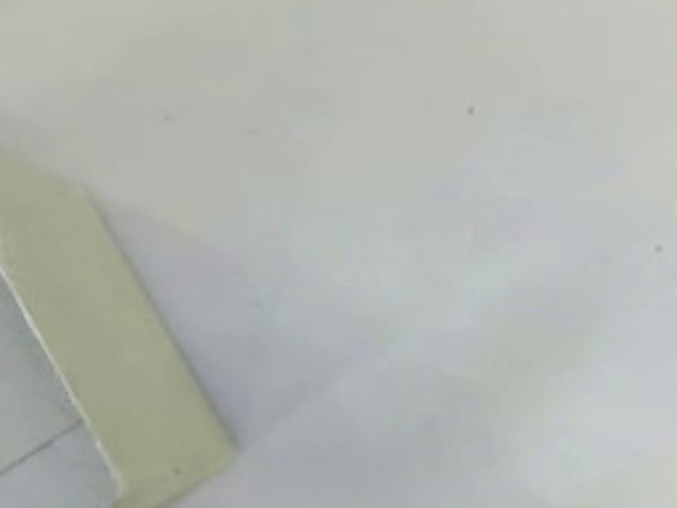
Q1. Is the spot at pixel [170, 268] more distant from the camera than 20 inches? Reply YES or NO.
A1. NO

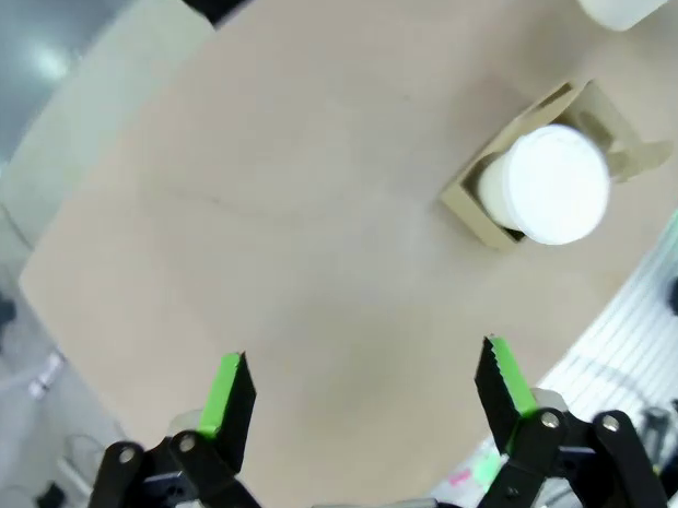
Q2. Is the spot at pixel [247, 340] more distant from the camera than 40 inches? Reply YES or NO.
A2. NO

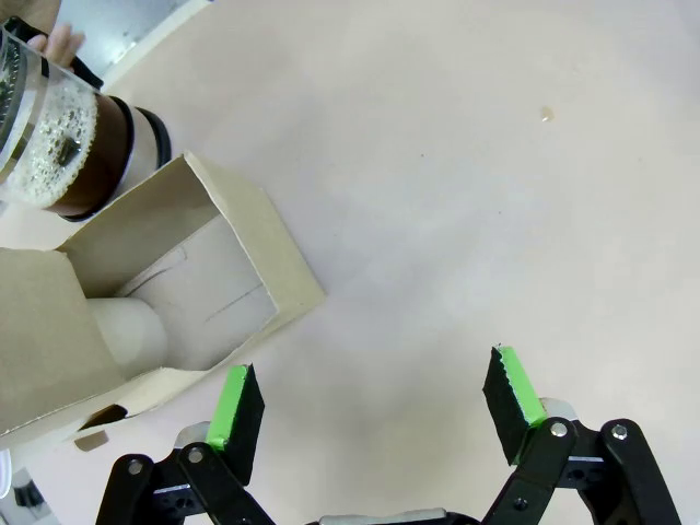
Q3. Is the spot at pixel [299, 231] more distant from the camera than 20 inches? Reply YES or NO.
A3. NO

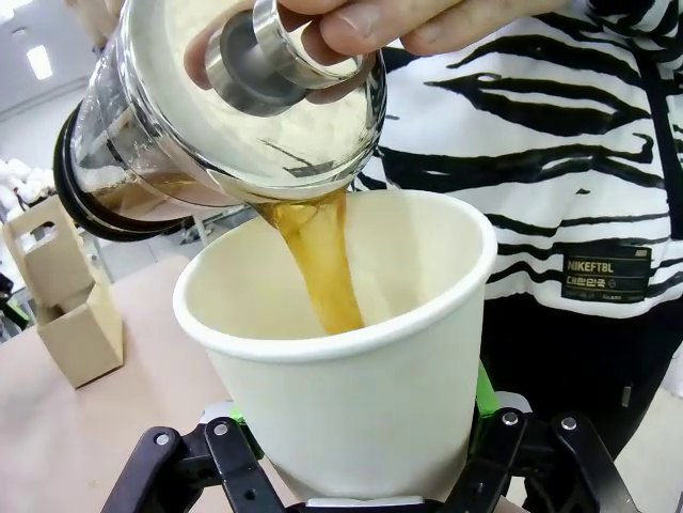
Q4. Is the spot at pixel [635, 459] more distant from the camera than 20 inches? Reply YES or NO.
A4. YES

